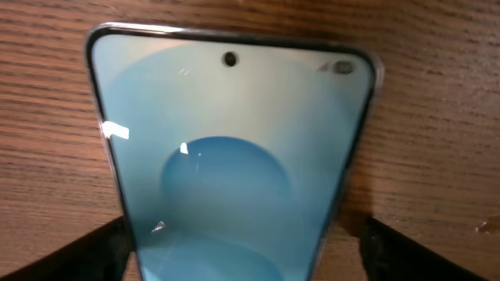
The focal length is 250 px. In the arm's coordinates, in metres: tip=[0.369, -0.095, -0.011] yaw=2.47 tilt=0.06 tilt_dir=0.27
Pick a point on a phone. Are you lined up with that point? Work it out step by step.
Phone: at (233, 109)
Going straight down, the gripper lands at: (247, 230)
Gap right in the image ≈ -0.004 m
Gap up in the image ≈ 0.049 m
Image right, in the arm's axes = (cos(yaw), sin(yaw)) = (cos(2.47), sin(2.47)) = (-0.783, 0.622)
Image up, in the arm's axes = (-sin(yaw), cos(yaw)) = (-0.622, -0.783)
Move = gap right · image right + gap up · image up = -0.004 · (-0.783, 0.622) + 0.049 · (-0.622, -0.783) = (-0.027, -0.041) m
Goal = tip + move = (0.369, -0.095) + (-0.027, -0.041) = (0.342, -0.136) m
Length of the move = √((-0.027)² + (-0.041)²) = 0.049 m
Lined up (within 0.02 m)? 0.049 ≥ 0.02, so no
